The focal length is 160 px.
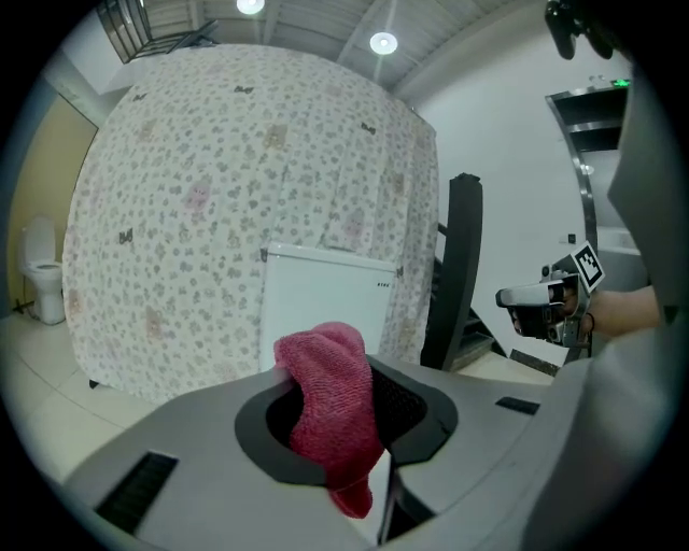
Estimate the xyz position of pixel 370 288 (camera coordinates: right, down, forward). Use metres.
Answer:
(0.071, 0.045, 0.430)

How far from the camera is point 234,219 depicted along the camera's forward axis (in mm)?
464

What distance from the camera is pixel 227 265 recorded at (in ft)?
1.549

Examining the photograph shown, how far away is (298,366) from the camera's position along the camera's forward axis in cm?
7.7

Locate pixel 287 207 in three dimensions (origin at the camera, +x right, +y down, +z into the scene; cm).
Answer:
(-19.8, -23.0, 53.2)

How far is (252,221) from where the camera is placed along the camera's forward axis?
1.604 ft

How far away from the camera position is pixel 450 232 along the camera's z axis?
799 mm

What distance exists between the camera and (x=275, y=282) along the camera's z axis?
329 millimetres

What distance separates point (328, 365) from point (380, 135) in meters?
0.974

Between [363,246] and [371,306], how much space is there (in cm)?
31.3

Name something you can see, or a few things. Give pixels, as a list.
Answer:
- red cloth (328, 414)

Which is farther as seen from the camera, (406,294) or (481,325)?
(481,325)

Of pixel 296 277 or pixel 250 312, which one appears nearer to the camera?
pixel 296 277

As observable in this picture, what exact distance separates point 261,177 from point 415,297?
925 mm

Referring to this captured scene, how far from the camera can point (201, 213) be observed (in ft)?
1.372

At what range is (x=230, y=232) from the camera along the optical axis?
0.465 meters

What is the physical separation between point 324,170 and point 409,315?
2.778 ft

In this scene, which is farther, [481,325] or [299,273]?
[481,325]
